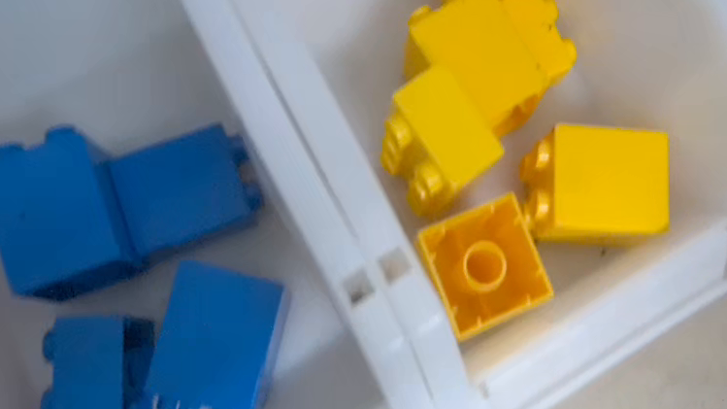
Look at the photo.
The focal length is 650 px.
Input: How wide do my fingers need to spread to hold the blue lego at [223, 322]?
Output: approximately 1.3 inches
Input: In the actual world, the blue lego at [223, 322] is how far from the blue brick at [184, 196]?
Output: approximately 1.7 inches
